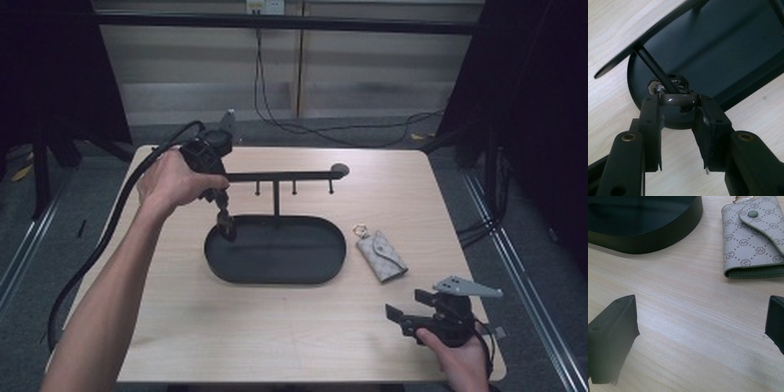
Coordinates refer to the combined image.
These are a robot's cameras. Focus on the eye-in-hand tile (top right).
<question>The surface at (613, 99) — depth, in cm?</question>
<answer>25.7 cm</answer>
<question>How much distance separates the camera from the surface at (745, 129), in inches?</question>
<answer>12.0 in</answer>
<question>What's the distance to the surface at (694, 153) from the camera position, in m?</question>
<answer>0.296 m</answer>
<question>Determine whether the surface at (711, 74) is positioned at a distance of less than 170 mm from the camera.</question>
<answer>no</answer>
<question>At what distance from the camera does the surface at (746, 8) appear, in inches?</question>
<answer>10.5 in</answer>
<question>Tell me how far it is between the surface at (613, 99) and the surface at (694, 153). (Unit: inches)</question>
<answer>6.2 in</answer>
